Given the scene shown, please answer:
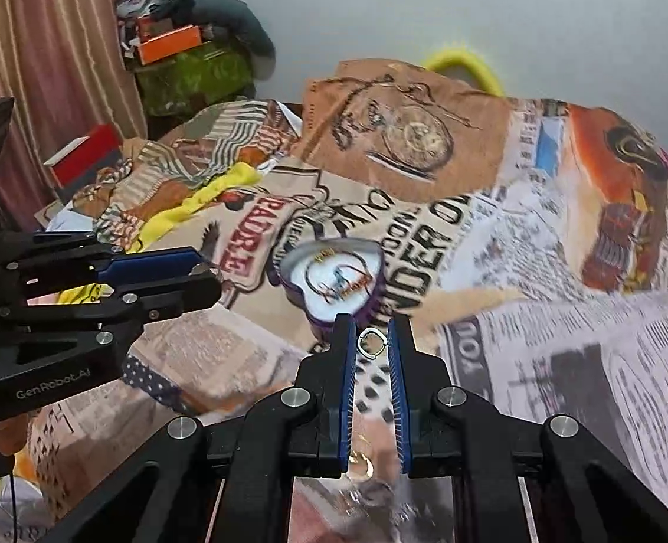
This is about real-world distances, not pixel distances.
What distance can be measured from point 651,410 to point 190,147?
3.929 feet

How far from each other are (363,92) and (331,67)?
106.1 cm

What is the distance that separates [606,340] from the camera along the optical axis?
0.248m

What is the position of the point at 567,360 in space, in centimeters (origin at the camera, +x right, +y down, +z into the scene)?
(18.6, 7.7, 24.4)

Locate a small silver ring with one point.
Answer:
[373,342]

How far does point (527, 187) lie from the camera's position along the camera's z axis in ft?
1.389

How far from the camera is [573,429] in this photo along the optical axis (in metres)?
0.061

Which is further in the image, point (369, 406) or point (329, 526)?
point (369, 406)

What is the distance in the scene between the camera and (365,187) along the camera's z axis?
56.0 cm

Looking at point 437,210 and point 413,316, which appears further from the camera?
point 437,210

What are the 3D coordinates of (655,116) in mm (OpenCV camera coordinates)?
(1201, -553, 867)

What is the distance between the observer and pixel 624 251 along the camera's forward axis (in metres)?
0.370

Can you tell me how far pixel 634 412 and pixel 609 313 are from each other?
0.342 ft

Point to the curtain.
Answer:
[10,24]

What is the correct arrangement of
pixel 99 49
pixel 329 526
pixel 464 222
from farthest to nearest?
1. pixel 99 49
2. pixel 464 222
3. pixel 329 526

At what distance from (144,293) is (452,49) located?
1.422m

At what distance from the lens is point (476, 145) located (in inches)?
23.66

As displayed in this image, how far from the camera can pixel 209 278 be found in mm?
175

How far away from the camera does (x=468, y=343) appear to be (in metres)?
0.257
